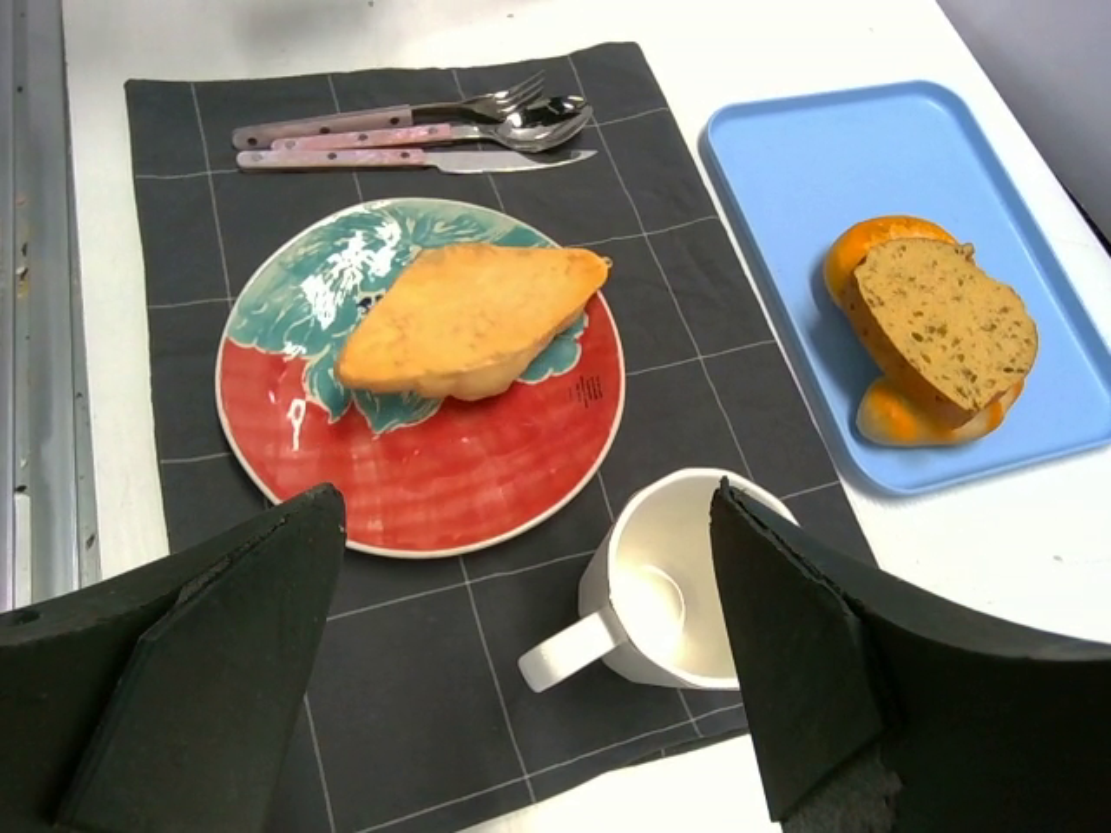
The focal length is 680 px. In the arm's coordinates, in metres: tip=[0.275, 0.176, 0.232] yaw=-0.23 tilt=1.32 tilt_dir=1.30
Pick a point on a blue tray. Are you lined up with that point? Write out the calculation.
Blue tray: pixel (808, 165)
Spot straight below the gripper: (475, 633)
Error right in the picture: about 0.225 m
Error up in the picture: about 0.335 m
Picture right, in the arm's axes = (cos(yaw), sin(yaw)) = (cos(-0.23), sin(-0.23)) = (0.974, -0.228)
Picture up, in the arm's axes = (-sin(yaw), cos(yaw)) = (0.228, 0.974)
Move = error right * picture right + error up * picture up = 0.225 * (0.974, -0.228) + 0.335 * (0.228, 0.974) = (0.296, 0.275) m
New position = tip + move = (0.275, 0.176) + (0.296, 0.275) = (0.571, 0.451) m
Distance to move = sqrt(0.296^2 + 0.275^2) = 0.404 m
Lined up (within 0.02 m)? 0.404 >= 0.02, so no
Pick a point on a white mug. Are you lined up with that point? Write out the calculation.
White mug: pixel (650, 606)
Spot straight below the gripper: (475, 633)
Error right in the picture: about 0.087 m
Error up in the picture: about 0.014 m
Picture right, in the arm's axes = (cos(yaw), sin(yaw)) = (cos(-0.23), sin(-0.23)) = (0.974, -0.228)
Picture up, in the arm's axes = (-sin(yaw), cos(yaw)) = (0.228, 0.974)
Move = error right * picture right + error up * picture up = 0.087 * (0.974, -0.228) + 0.014 * (0.228, 0.974) = (0.088, -0.006) m
New position = tip + move = (0.275, 0.176) + (0.088, -0.006) = (0.363, 0.170) m
Distance to move = sqrt(0.088^2 + (-0.006)^2) = 0.088 m
Lined up (within 0.02 m)? 0.088 >= 0.02, so no
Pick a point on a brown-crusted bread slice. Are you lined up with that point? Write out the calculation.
Brown-crusted bread slice: pixel (946, 330)
Spot straight below the gripper: (475, 633)
Error right in the picture: about 0.254 m
Error up in the picture: about 0.163 m
Picture right, in the arm's axes = (cos(yaw), sin(yaw)) = (cos(-0.23), sin(-0.23)) = (0.974, -0.228)
Picture up, in the arm's axes = (-sin(yaw), cos(yaw)) = (0.228, 0.974)
Move = error right * picture right + error up * picture up = 0.254 * (0.974, -0.228) + 0.163 * (0.228, 0.974) = (0.285, 0.101) m
New position = tip + move = (0.275, 0.176) + (0.285, 0.101) = (0.560, 0.277) m
Distance to move = sqrt(0.285^2 + 0.101^2) = 0.302 m
Lined up (within 0.02 m)? 0.302 >= 0.02, so no
